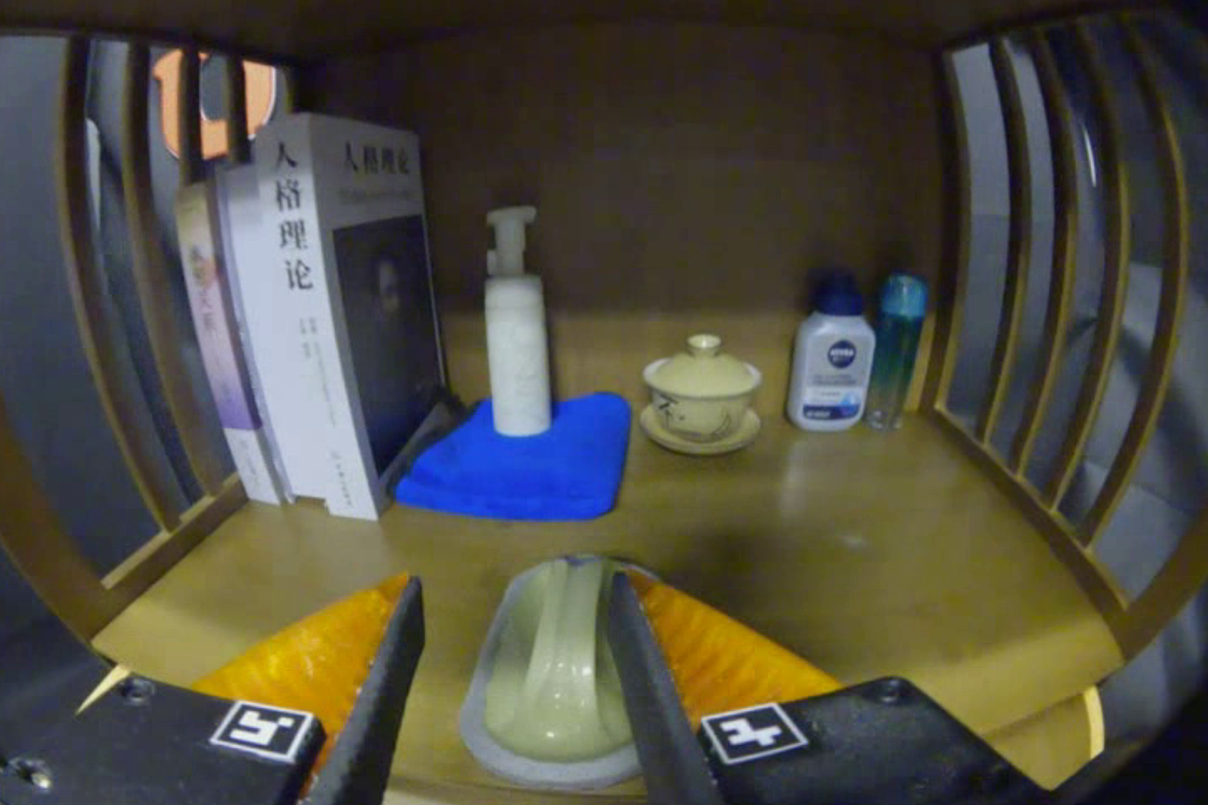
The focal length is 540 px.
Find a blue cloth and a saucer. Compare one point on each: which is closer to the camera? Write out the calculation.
Blue cloth: pixel (494, 476), depth ≈ 32.3 cm
Saucer: pixel (651, 425), depth ≈ 38.2 cm
Depths: 32.3 < 38.2
Closer: blue cloth
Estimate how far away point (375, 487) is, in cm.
31.4
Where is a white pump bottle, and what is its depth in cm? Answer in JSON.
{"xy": [517, 355], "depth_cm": 38.9}
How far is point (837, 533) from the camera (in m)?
0.257
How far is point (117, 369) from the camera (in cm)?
23.0
